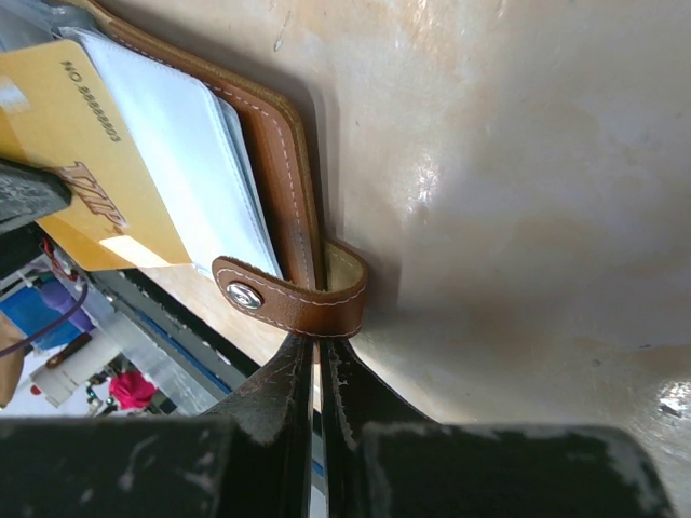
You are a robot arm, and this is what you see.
Query: The surface at <186, 133> to the tan-yellow card at <57, 140>, how far in inches? A rough figure will do. Just the number.
Result: 2
Query: How much distance lies between the surface at <107, 198> and the surface at <206, 201>, point to point in inches? A rough figure will do. Just the number.
Result: 2
Query: The card holder at <289, 182> and the tan-yellow card at <57, 140>: which is further from the camera?
Result: tan-yellow card
Query: Let me know the depth of the surface at <565, 248>. (in inches) A rough figure will do. Just the number.
Result: 3
Query: Say which is more distant from the camera: the surface at <107, 198> or the surface at <186, 133>.
Result: surface at <107, 198>
Query: the camera and the surface at <333, 256> less than 3 inches apart?
Result: No.
Query: How far do you reckon the surface at <598, 145> is from the card holder at <289, 182> in inches? A rough figure will do. Just the number.
Result: 2
